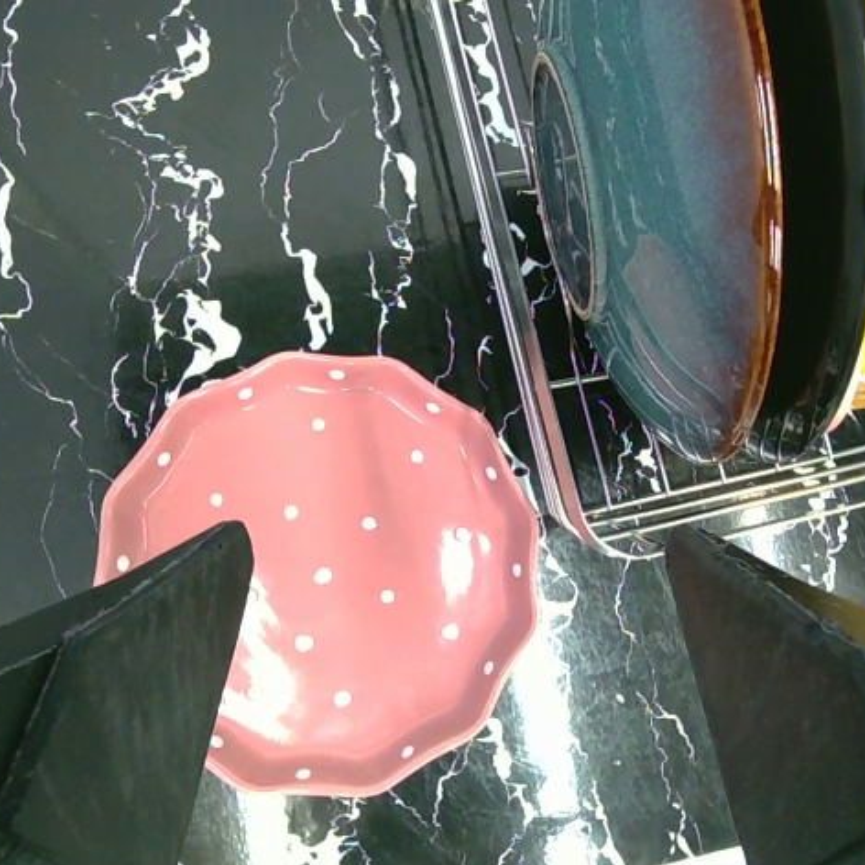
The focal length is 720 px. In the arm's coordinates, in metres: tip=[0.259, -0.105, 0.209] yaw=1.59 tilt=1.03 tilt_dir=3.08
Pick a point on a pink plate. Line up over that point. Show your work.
Pink plate: pixel (383, 508)
Where the gripper would land: (412, 551)
Gap right in the picture ≈ -0.014 m
Gap up in the picture ≈ 0.020 m
Picture right, in the arm's axes = (cos(yaw), sin(yaw)) = (cos(1.59), sin(1.59)) = (-0.019, 1.000)
Picture up, in the arm's axes = (-sin(yaw), cos(yaw)) = (-1.000, -0.019)
Move = gap right * picture right + gap up * picture up = -0.014 * (-0.019, 1.000) + 0.020 * (-1.000, -0.019) = (-0.020, -0.014) m
Target = tip + move = (0.259, -0.105) + (-0.020, -0.014) = (0.239, -0.119) m
Distance to move = sqrt((-0.020)^2 + (-0.014)^2) = 0.024 m
Lined up to begin with (within 0.02 m)? 0.024 >= 0.02, so no
